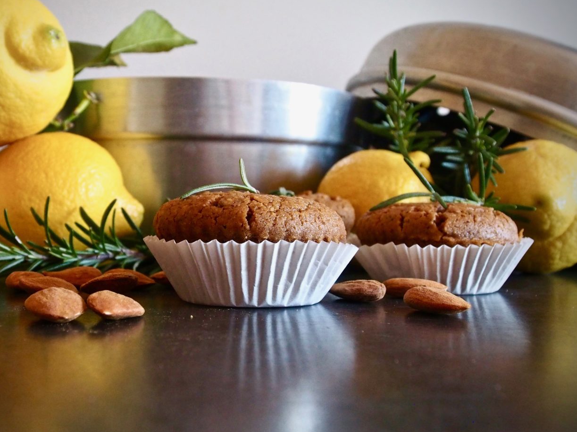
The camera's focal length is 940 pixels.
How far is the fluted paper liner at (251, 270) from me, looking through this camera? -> 13.1 inches.
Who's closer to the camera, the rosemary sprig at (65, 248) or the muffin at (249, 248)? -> The muffin.
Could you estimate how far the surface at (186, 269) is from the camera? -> 13.5 inches.
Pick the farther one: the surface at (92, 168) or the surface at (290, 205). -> The surface at (92, 168).
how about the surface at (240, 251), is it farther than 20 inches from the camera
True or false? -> False.
